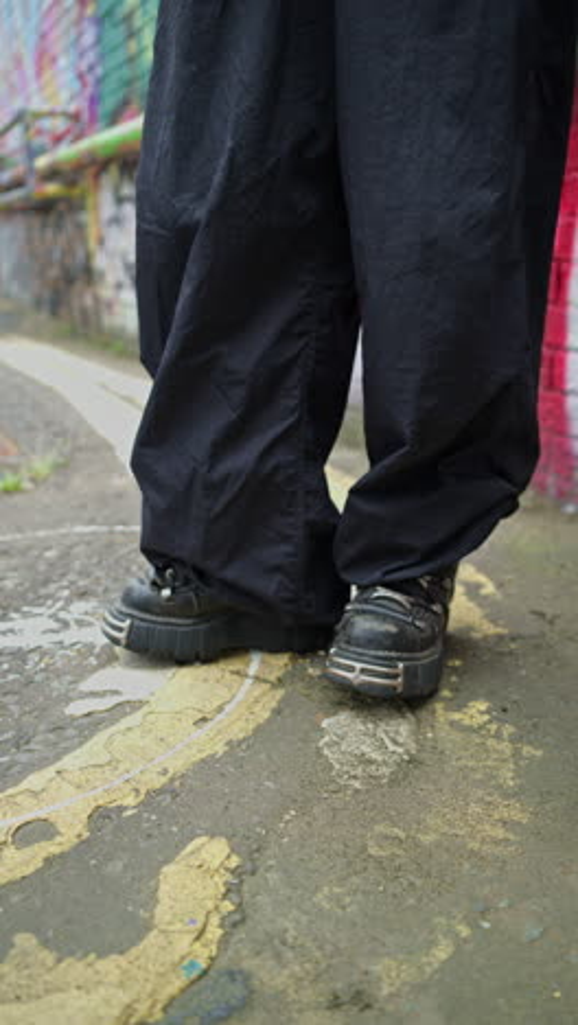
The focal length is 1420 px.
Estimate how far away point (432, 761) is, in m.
1.541
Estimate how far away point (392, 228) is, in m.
1.557
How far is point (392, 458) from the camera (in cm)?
161.1
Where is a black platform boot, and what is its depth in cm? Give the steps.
Location: (195, 620)
Edge pixels: (108, 609), (329, 640)
Apparent span = √((329 - 108)² + (640 - 609)²) = 223 px
Actual span ≈ 27.2 cm
Depth = focal length · actual span / apparent span = 1420 · 27.2 / 223 = 173.2 cm
